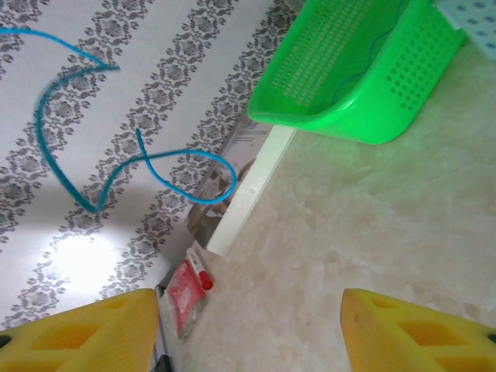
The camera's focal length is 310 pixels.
Operator: Where do I need to move, side to side and up and down, to be pointing at the bright green basket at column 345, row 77 (centimeters)? Return JSON. Use signs: + is right and up.
Robot: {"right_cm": 14.6, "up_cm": 2.6}
Operator: Report the distance the bright green basket lies ahead of the fingertips along the gripper's heading. Report lengths in centimeters. Return JSON.
Robot: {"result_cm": 41.1}
